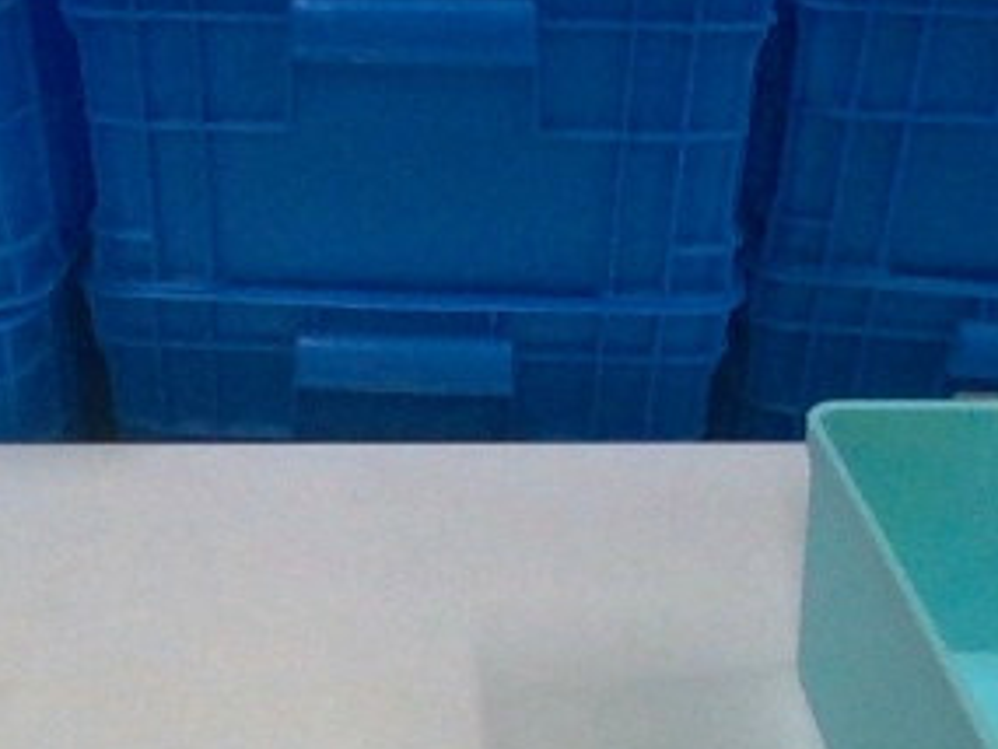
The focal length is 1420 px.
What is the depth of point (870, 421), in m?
0.460
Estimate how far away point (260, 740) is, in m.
0.472
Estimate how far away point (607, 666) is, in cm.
50.3
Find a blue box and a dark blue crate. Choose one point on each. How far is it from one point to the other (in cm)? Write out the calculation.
Blue box: pixel (211, 362), depth ≈ 68.1 cm
Dark blue crate: pixel (817, 341), depth ≈ 70.3 cm
Difference across the image ≈ 29.7 cm
Depth difference = 70.3 - 68.1 = 2.2 cm
Total distance = √(difference across the image² + depth difference²) = √(29.7² + 2.2²) = 29.8 cm
